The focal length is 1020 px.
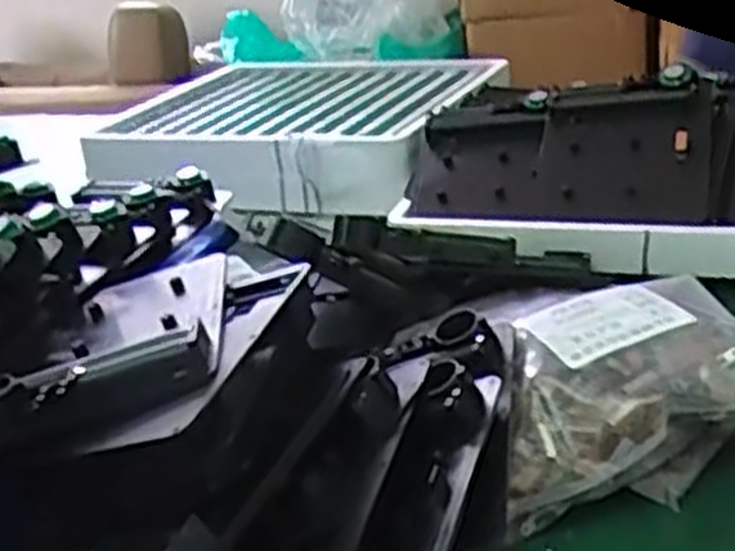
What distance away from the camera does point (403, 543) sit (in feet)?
1.243

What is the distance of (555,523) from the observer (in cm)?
44.8

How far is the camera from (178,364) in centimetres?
38.8

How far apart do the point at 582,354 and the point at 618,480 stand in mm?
60

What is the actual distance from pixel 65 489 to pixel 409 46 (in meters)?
2.002

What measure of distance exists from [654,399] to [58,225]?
302 mm

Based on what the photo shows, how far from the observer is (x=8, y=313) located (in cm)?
46.7

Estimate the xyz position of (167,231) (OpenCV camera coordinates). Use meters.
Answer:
(-0.117, -0.026, 0.594)

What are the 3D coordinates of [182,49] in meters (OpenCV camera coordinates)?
(-0.516, -0.629, 2.821)

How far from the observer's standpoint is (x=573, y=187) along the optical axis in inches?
27.45

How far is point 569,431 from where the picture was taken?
1.477ft

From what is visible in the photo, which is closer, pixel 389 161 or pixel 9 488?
pixel 9 488

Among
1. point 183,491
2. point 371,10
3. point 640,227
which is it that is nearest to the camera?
point 183,491

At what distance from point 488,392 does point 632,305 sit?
0.098 meters

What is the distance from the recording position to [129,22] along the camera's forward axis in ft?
8.931

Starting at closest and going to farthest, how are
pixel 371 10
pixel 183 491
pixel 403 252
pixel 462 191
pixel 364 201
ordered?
pixel 183 491
pixel 403 252
pixel 462 191
pixel 364 201
pixel 371 10

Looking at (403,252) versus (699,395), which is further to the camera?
(403,252)

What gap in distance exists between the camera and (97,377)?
0.390m

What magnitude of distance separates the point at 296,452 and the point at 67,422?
0.295 feet

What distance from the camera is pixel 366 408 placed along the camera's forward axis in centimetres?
42.8

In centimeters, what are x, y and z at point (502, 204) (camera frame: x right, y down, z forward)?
(9.6, -5.1, 72.4)

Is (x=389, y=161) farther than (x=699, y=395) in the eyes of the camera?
Yes

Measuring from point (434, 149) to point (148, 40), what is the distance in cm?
212.7
